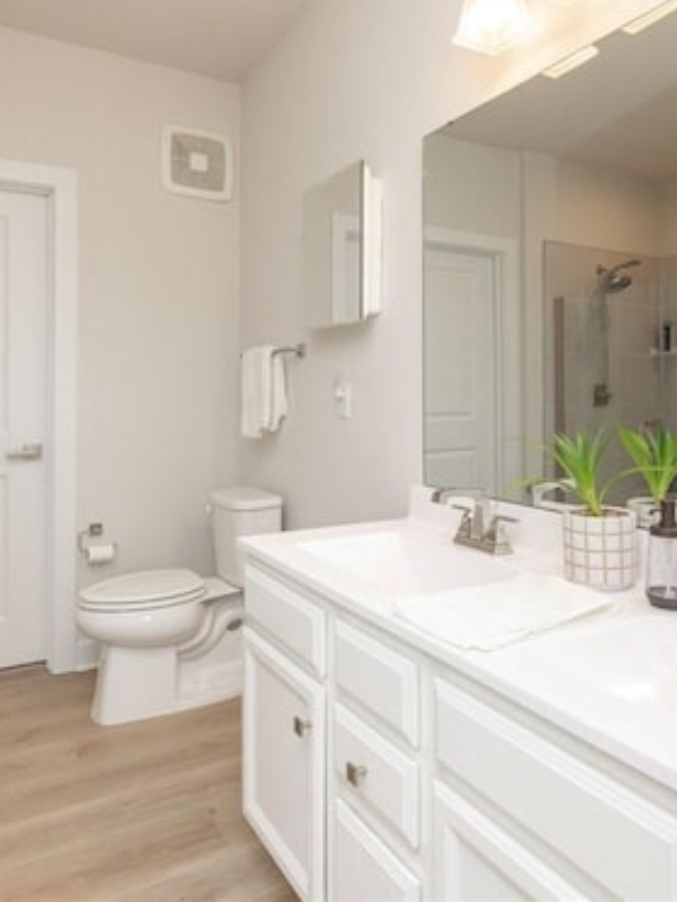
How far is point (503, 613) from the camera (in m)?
1.035
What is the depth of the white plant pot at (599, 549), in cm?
116.8
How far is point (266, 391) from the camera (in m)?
2.479
